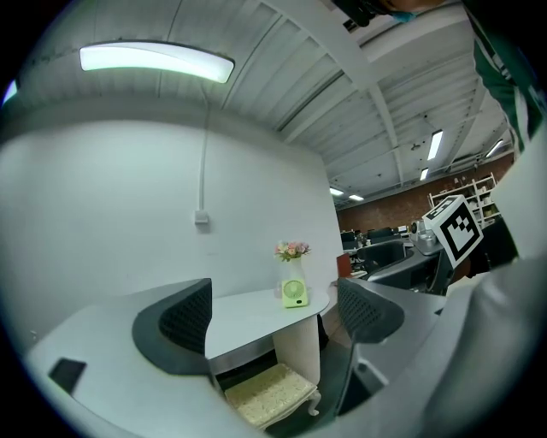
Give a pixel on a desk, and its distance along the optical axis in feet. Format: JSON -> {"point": [248, 316], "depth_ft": 1.8}
